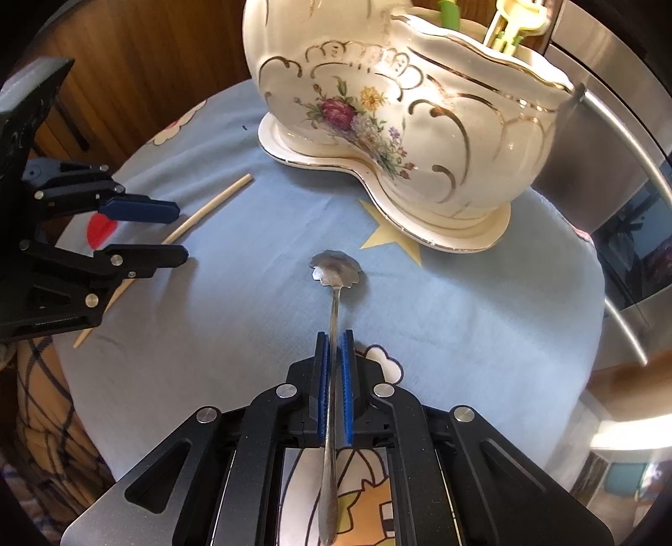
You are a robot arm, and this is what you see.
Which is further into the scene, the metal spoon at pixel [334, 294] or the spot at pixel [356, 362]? metal spoon at pixel [334, 294]
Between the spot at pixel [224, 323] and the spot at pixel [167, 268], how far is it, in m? 0.057
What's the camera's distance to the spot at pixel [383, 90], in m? 0.080
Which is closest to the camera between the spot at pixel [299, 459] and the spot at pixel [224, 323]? spot at pixel [299, 459]
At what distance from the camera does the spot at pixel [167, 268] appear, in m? 0.140
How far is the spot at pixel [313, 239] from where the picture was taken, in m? 0.149
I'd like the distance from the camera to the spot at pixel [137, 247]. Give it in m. 0.112
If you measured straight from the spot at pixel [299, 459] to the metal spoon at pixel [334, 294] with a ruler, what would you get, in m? 0.089
